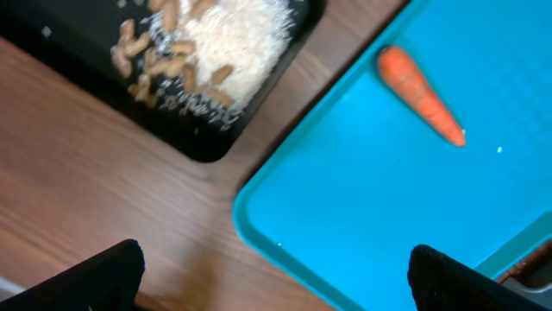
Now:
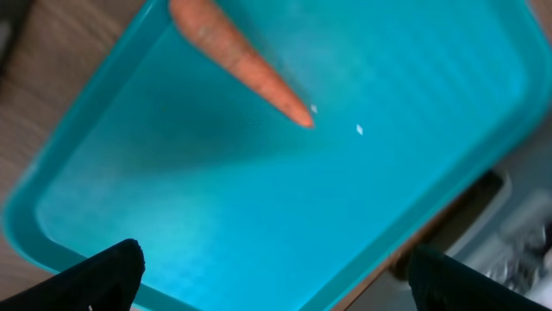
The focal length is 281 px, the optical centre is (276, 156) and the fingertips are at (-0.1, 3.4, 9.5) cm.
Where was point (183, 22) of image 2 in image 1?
[389, 71]
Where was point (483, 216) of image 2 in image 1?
out of view
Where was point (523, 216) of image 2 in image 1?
out of view
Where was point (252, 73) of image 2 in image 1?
[429, 106]
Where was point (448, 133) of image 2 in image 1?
out of view
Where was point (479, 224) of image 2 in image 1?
out of view
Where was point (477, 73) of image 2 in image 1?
out of view
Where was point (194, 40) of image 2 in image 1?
[393, 83]
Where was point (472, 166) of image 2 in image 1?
out of view
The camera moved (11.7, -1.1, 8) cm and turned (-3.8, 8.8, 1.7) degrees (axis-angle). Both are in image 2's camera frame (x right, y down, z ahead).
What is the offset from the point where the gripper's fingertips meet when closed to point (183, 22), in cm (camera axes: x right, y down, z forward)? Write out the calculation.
Match in image 1: (389, 71)
Lens distortion: small
Without the rotation = (389, 71) rotated by (3.8, -8.8, -1.7) degrees = (341, 52)
Disparity in x = 341 - 183 = 158 px
Pixels from centre = 341 - 276 = 65 px
Depth = (focal length * move right - pixels from centre * move ahead) / disparity = (281 * 11.7 - 65 * 8) / 158 = (3287.7 - 520) / 158 = 2767.7 / 158 = 17.5 cm
Right of the camera = (x - centre x) * depth / focal length = (183 - 276) * 17.5 / 281 = -5.8 cm
Down from the camera = (y - centre y) * depth / focal length = (22 - 156) * 17.5 / 281 = -8.3 cm
From the fingertips = (right, down, depth) - fingertips = (-5.8, -8.3, 17.5) - (-0.1, 3.4, 9.5) = (-5.7, -11.7, 8.0) cm
Is that point where the fingertips would close? no
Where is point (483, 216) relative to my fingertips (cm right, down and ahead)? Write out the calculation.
Match in image 1: out of view, so can't triangulate
Depth ~ 26.7 cm
Right of the camera ~ 19.9 cm
Down from the camera ~ 5.8 cm
From the fingertips = (right, down, depth) - fingertips = (19.9, 5.8, 26.7) - (-0.1, 3.4, 9.5) = (20.0, 2.4, 17.2) cm
Is that point where the fingertips would close? no
